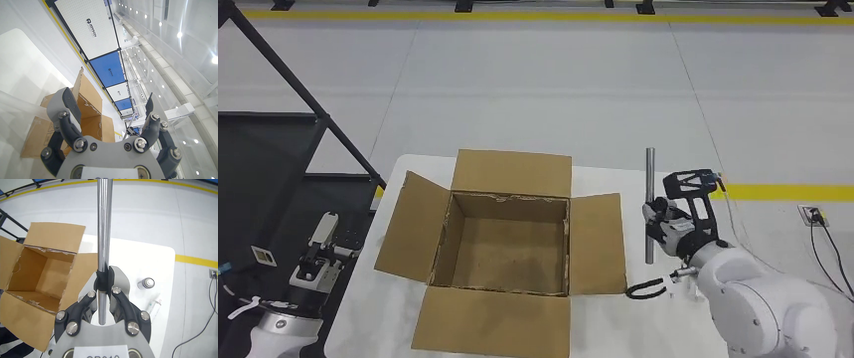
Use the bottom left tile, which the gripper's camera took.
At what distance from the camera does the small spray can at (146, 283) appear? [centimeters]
Approximately 31 centimeters.

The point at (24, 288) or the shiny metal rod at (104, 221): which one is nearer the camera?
The shiny metal rod at (104, 221), it seems.

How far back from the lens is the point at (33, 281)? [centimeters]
Roughly 44 centimeters.

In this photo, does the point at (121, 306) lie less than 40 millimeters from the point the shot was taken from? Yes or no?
No

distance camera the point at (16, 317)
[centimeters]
Somewhere near 28 centimeters.

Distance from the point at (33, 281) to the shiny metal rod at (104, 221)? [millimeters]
My estimate is 543 millimeters.

